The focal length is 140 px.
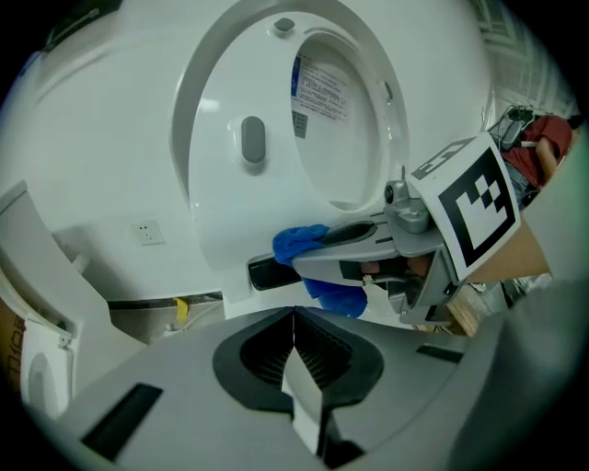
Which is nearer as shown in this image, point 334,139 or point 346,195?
point 334,139

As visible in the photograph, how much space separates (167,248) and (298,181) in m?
0.464

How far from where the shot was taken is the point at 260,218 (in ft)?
0.431

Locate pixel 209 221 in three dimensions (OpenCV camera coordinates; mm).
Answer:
(-72, -13, 108)

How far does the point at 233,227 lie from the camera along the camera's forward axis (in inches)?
4.79

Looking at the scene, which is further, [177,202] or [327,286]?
[177,202]

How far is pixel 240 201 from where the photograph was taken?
0.115 metres

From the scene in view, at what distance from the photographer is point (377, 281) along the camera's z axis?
101 mm

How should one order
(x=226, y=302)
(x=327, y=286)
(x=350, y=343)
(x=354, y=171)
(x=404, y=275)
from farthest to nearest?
1. (x=354, y=171)
2. (x=226, y=302)
3. (x=327, y=286)
4. (x=404, y=275)
5. (x=350, y=343)

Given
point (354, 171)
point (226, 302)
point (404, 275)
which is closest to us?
point (404, 275)

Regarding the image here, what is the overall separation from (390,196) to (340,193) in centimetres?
19.5

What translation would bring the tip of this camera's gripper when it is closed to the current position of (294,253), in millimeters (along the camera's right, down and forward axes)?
(-8, -36, 34)

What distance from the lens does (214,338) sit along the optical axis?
0.054 metres

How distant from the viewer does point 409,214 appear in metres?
0.080

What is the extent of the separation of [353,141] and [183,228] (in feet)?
1.587

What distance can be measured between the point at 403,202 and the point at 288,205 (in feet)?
0.346

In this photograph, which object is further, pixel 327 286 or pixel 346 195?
pixel 346 195

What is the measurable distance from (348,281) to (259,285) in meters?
0.133

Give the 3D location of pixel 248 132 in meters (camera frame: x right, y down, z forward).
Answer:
(-0.035, -0.081, 0.089)

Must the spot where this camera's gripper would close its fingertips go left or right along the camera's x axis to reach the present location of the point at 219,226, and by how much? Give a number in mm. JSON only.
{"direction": "left", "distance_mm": 74}

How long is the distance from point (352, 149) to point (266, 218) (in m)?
0.257

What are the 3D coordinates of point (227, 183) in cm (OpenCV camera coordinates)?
(-5.4, -4.4, 10.3)

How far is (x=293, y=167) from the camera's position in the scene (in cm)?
12.8

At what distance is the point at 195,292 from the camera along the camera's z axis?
0.519 metres

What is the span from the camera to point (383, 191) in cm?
22.9

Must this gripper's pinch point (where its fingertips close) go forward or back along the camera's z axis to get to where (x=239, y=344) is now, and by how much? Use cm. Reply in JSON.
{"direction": "back", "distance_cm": 5.7}

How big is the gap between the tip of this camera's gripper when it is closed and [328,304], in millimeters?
54
